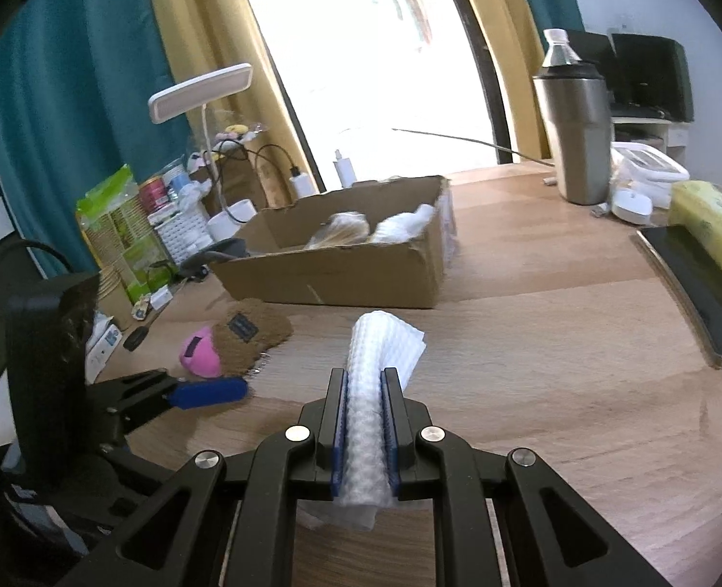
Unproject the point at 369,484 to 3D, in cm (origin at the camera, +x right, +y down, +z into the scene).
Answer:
(0.2, 5.6, 7.6)

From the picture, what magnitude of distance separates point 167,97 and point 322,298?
1.066ft

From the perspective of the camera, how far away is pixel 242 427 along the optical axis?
0.198 m

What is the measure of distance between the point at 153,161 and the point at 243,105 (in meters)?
0.284

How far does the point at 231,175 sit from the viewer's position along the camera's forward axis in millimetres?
523

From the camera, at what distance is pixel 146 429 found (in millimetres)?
221

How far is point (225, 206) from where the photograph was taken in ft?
1.624

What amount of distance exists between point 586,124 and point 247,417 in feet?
1.392

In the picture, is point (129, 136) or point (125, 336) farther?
point (129, 136)

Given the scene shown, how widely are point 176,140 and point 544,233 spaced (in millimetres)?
817

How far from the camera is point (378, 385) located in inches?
4.38

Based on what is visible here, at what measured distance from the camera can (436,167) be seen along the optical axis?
188.8 cm

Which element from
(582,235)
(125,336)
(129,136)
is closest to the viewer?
(582,235)

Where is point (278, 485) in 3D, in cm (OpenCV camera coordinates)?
(-1.9, 4.5, 5.8)

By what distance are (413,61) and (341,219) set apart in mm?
1629

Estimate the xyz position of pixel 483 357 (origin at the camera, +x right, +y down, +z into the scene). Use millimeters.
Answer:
(80, 42, 180)

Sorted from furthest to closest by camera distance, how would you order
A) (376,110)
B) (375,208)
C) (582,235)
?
(376,110) > (375,208) > (582,235)

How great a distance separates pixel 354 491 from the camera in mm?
74

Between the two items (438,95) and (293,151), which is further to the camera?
(438,95)

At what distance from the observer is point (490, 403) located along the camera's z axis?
153 millimetres

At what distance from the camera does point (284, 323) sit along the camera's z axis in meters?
0.264

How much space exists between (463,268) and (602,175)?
21.5 centimetres

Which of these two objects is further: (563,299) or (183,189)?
(183,189)
